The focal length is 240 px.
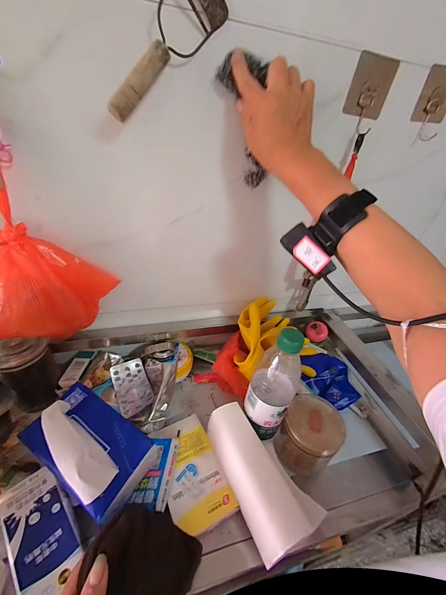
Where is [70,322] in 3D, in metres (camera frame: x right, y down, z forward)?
(-0.232, 0.037, 0.373)

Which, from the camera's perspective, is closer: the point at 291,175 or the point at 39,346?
the point at 291,175

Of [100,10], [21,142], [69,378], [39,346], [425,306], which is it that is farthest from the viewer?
[69,378]

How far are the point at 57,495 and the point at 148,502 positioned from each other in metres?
0.12

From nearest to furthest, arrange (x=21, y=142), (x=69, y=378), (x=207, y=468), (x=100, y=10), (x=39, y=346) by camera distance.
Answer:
1. (x=100, y=10)
2. (x=21, y=142)
3. (x=207, y=468)
4. (x=39, y=346)
5. (x=69, y=378)

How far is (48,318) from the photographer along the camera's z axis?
0.34 m

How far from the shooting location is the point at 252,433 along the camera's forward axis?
34.4 cm

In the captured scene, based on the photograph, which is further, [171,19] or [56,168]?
[56,168]

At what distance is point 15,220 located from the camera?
1.034 feet

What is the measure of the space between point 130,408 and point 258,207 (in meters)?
0.39

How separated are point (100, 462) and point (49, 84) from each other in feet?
1.39

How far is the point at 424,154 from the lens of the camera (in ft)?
1.37

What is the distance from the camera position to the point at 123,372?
457 mm

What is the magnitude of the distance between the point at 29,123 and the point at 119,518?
0.45m

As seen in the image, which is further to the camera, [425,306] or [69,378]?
[69,378]

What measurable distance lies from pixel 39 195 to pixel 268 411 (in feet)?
1.38

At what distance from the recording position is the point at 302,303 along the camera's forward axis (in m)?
0.52

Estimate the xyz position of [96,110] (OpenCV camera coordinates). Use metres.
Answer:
(-0.149, -0.220, 0.289)

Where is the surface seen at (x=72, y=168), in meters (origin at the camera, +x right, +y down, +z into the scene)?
(-0.194, -0.165, 0.315)

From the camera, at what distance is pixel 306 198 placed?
289 mm

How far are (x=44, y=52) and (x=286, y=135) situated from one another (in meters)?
0.27

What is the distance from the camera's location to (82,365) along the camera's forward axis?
0.46m

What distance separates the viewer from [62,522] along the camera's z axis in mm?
284
